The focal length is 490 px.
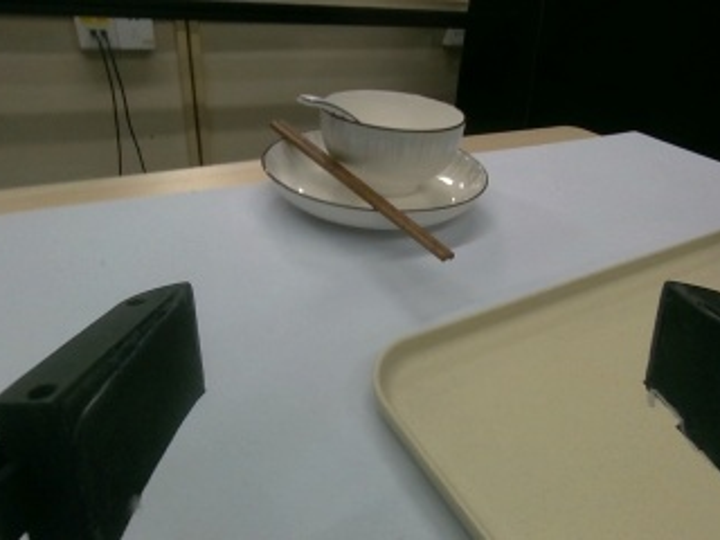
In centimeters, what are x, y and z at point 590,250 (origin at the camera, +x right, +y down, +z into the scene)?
(17.4, -1.4, 36.2)

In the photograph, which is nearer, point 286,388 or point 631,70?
point 286,388

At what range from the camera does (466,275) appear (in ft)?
1.046

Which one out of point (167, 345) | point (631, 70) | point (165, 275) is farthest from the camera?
point (631, 70)

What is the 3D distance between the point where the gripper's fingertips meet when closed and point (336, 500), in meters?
0.107

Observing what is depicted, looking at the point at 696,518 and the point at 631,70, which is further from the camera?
the point at 631,70

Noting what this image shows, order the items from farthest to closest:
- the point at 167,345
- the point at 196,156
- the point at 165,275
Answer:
the point at 196,156 > the point at 165,275 > the point at 167,345

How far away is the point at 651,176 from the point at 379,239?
35.4 cm

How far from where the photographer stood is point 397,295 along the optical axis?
0.293 metres

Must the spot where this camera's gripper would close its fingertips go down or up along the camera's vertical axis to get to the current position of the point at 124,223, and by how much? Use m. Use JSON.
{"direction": "up", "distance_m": 0.038}

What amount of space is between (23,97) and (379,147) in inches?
47.41

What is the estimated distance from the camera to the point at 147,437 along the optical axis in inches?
2.95

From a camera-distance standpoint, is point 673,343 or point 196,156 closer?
point 673,343

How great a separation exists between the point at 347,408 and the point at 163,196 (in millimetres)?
246

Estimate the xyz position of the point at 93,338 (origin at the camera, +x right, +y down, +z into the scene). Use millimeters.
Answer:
(-39, 10, 73)

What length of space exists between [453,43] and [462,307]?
1681 millimetres

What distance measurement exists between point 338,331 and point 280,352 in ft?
0.111

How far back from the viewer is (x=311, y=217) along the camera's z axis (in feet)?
1.213

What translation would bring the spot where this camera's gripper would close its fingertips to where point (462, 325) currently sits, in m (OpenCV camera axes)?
(0.041, 0.023, 0.145)

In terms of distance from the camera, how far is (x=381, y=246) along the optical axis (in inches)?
13.43

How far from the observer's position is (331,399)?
222 millimetres

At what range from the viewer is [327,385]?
229mm

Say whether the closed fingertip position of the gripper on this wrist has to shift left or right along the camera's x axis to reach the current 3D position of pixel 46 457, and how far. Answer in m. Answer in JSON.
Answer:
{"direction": "left", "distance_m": 0.051}

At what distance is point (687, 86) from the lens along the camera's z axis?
98.2 centimetres

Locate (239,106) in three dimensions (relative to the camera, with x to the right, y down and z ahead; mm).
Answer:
(-360, -489, 1467)

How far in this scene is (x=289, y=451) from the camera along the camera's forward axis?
0.646 feet

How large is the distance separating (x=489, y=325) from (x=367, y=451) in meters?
0.106
